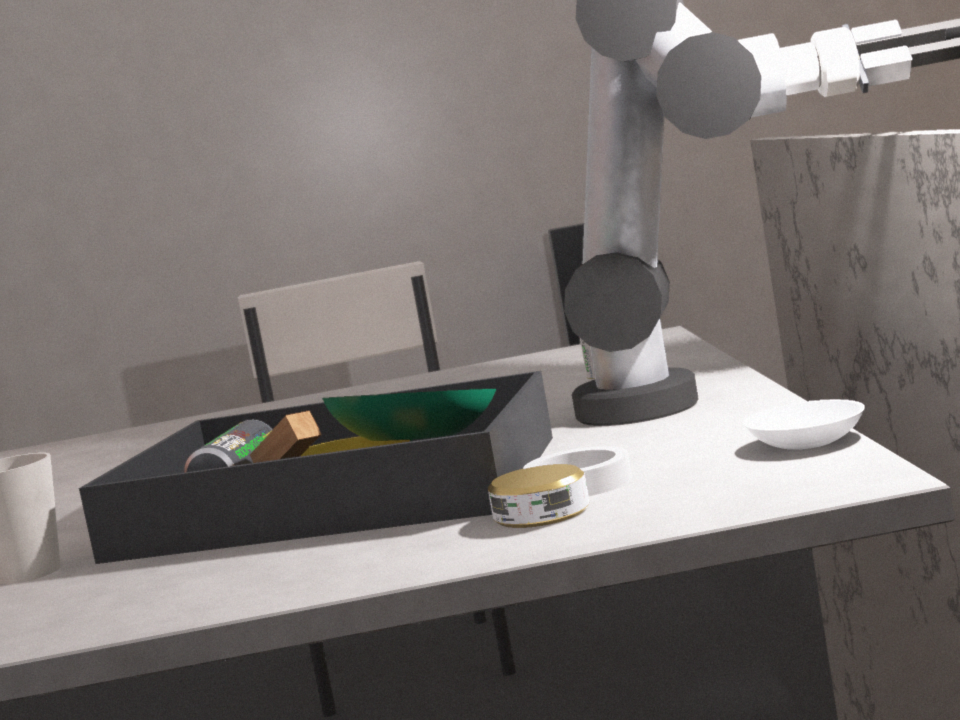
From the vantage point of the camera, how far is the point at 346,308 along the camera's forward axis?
11.277 feet

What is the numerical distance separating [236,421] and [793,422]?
625mm

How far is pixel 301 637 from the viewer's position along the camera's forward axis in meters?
1.190

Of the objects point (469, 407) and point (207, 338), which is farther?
point (207, 338)

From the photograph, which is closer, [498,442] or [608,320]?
[498,442]

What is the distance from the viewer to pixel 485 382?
5.432 ft

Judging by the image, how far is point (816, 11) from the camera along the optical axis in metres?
4.721

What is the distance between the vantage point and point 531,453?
1530 mm

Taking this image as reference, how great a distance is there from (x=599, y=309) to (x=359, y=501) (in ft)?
1.300

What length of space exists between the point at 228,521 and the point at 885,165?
815 mm

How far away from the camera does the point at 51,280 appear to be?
4.453 metres

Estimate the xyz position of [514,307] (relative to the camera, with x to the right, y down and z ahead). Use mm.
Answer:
(105, -160, 4677)

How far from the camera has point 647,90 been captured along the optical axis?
1626 mm

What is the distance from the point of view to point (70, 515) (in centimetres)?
171.0

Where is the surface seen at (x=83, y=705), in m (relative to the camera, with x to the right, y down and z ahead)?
(-0.900, 0.785, 3.484)

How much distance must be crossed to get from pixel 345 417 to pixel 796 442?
430mm

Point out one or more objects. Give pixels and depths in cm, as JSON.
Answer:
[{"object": "can", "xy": [538, 495], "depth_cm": 129.4}, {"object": "bowl", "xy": [804, 419], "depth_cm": 146.9}]
